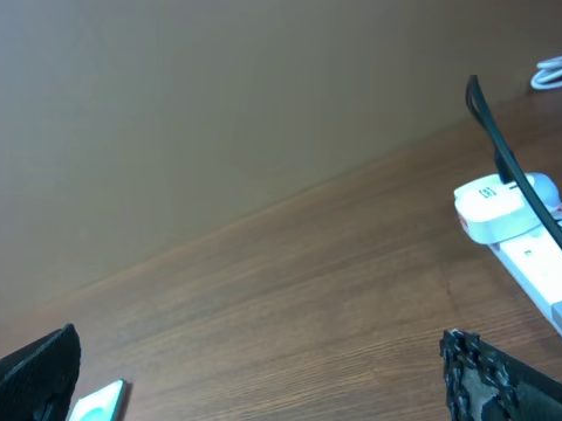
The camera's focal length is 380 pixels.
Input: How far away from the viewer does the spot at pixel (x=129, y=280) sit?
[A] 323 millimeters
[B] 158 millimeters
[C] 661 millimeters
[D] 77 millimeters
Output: C
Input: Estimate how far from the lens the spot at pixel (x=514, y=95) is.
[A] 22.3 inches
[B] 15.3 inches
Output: A
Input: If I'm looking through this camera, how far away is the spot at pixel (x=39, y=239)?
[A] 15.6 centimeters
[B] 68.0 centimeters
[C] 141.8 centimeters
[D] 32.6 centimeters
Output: B
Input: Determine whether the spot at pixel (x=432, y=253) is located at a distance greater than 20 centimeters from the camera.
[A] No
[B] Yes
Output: B
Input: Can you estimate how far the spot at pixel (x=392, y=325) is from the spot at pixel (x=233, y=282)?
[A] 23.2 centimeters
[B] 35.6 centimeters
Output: A
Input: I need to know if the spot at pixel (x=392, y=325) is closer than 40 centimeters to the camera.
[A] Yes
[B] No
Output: A
